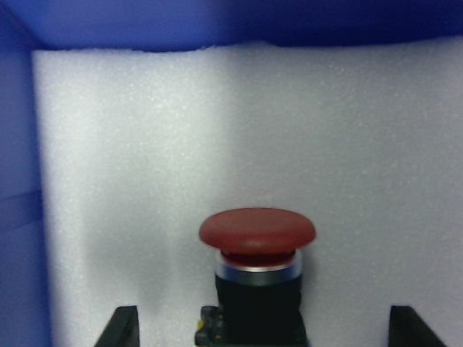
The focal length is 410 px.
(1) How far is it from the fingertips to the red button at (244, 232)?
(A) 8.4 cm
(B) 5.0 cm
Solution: B
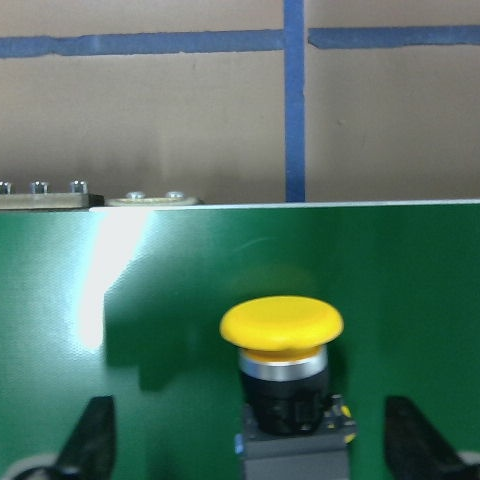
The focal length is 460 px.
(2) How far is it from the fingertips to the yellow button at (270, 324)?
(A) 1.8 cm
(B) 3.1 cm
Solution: B
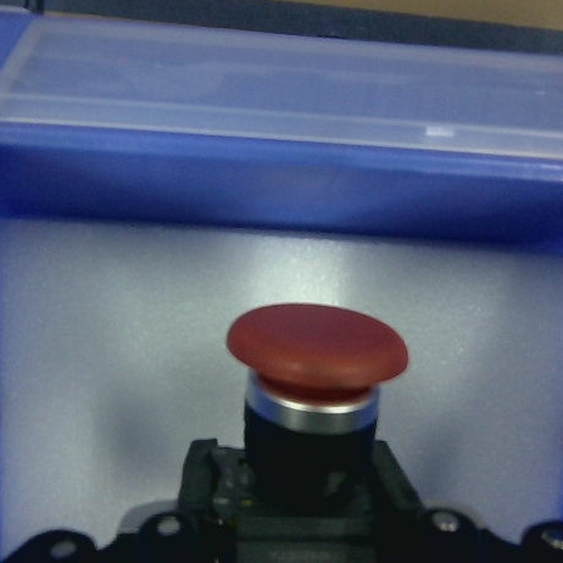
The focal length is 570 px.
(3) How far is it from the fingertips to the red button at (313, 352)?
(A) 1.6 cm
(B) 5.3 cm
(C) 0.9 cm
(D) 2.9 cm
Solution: B
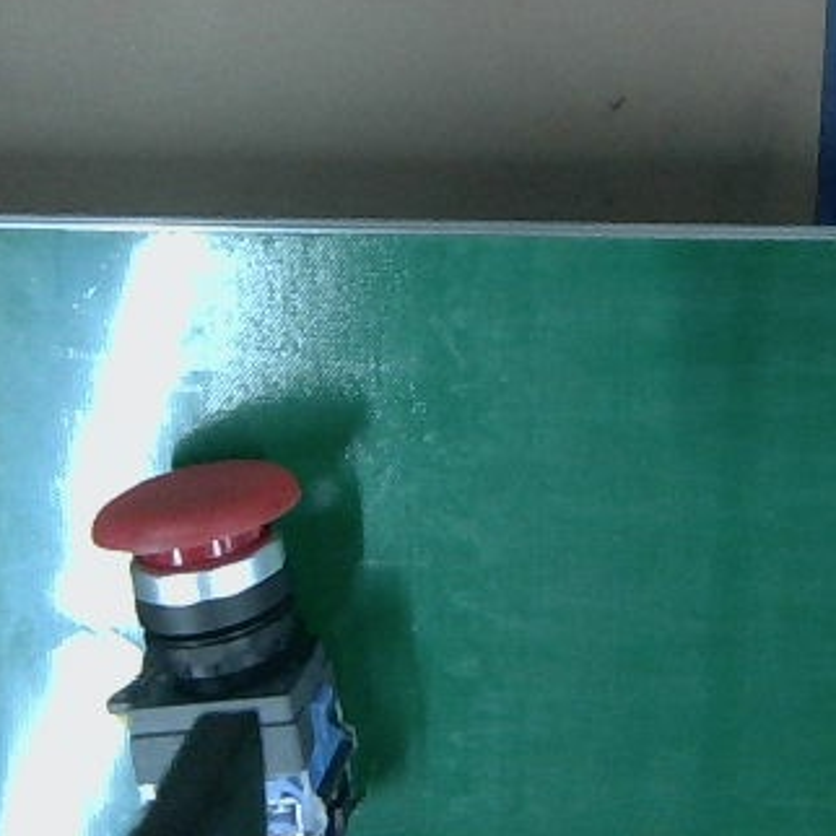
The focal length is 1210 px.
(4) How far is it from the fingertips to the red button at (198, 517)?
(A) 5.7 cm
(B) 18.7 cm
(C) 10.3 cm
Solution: C
